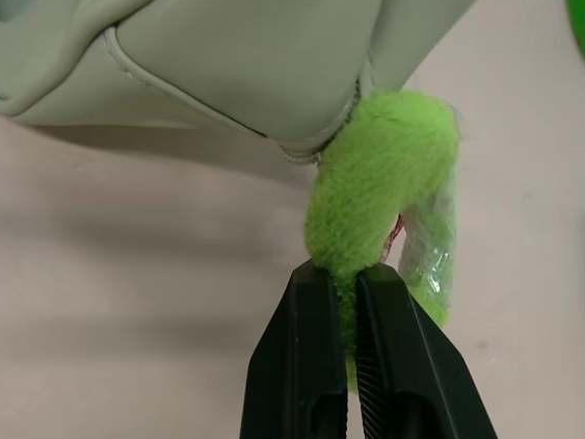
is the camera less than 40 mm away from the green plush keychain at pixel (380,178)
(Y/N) N
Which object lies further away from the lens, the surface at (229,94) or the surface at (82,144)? The surface at (82,144), I'd say.
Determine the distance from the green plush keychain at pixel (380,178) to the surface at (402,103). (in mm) I'd say 17 mm.
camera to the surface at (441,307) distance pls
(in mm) I'd estimate 114 mm.
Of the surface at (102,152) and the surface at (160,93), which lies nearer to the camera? The surface at (160,93), it seems.
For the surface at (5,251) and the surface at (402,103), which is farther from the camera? The surface at (5,251) lies farther out.
